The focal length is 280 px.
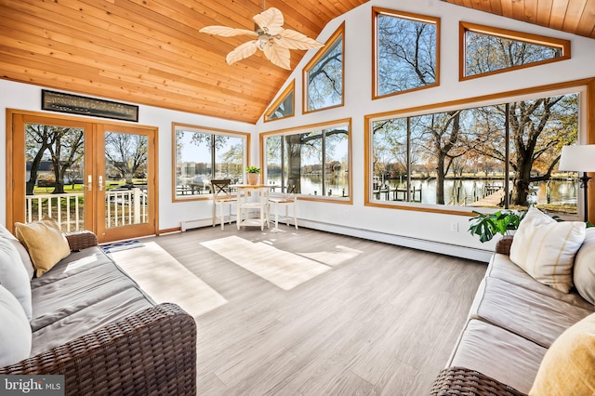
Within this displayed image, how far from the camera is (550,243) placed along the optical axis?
6.06 ft

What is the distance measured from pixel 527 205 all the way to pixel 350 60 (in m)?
3.56

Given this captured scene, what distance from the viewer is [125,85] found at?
14.7ft

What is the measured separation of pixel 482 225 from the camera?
303 centimetres

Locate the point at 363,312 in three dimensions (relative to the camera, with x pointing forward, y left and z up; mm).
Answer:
(2402, -568, -981)

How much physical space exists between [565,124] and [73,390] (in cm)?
473

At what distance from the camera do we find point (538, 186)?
348 cm

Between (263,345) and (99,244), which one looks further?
(99,244)

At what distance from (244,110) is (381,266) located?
454 centimetres

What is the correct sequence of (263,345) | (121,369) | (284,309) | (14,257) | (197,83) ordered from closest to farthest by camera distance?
1. (121,369)
2. (14,257)
3. (263,345)
4. (284,309)
5. (197,83)

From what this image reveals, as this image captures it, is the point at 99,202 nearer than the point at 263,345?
No

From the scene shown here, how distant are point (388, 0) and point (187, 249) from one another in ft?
16.6

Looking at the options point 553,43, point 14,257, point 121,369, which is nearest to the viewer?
point 121,369

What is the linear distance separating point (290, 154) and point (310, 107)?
3.70 ft

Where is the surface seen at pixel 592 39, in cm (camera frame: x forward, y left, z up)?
(297, -312, 167)

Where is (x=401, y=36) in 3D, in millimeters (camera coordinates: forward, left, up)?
(4555, -1679, 2613)

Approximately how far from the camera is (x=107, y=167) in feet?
15.4

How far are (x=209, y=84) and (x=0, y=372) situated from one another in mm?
5172

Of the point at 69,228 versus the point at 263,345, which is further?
the point at 69,228

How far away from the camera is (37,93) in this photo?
13.0 ft

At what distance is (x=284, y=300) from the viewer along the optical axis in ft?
8.60

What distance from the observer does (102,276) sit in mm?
1972

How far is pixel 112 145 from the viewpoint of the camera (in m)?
4.74
